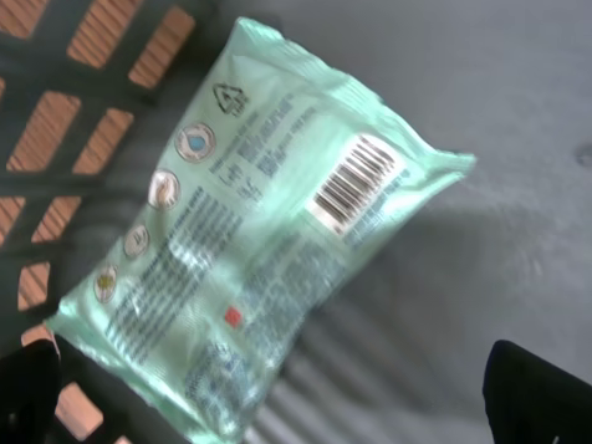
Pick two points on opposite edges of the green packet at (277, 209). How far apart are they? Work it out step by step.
Real size ≈ 12.6 cm
Edge pixels: (149, 402), (361, 83)
Size in the image = sqrt((361 - 149)^2 + (402 - 83)^2) = 383 px
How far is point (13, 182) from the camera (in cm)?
11.8
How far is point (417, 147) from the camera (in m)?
0.123
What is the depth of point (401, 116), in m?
0.131
